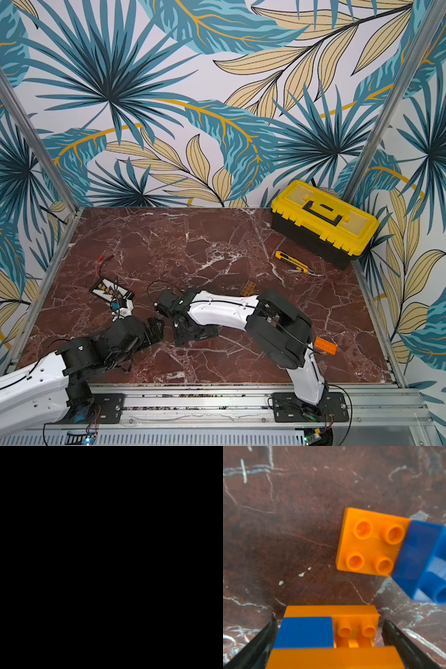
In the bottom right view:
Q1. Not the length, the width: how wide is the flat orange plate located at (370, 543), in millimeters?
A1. 33

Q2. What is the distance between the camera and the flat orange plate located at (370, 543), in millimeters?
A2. 65

